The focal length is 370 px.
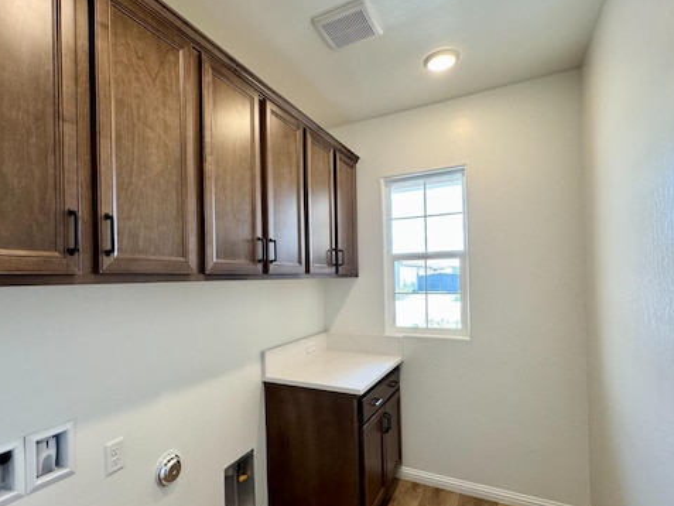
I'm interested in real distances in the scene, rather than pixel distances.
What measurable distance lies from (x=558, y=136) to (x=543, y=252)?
697mm

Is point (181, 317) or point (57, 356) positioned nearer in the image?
point (57, 356)

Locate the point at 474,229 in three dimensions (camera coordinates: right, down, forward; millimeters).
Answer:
(891, -142, 2553)

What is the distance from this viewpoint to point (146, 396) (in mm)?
1408

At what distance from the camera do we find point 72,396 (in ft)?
3.76

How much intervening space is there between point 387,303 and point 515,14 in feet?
5.90

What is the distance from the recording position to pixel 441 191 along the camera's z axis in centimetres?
273

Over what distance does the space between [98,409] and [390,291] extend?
6.72ft

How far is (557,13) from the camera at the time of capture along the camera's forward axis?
188cm

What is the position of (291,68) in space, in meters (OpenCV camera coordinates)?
(-0.27, -1.04, 2.14)

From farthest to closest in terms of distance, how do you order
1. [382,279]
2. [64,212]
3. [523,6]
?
[382,279], [523,6], [64,212]

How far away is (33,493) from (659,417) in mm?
1994

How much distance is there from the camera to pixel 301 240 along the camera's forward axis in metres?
2.05

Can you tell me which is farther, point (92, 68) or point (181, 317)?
point (181, 317)

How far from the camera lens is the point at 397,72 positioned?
227cm

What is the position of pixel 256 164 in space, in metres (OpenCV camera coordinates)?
(-0.38, -0.40, 1.70)

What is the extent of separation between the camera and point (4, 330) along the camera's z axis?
990mm

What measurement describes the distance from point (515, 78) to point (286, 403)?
2407mm

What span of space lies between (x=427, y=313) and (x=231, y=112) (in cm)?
190

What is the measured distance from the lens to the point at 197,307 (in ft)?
5.63

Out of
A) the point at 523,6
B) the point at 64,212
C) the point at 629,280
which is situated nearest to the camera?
the point at 64,212

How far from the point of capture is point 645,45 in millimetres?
1354

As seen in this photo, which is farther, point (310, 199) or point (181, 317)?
point (310, 199)
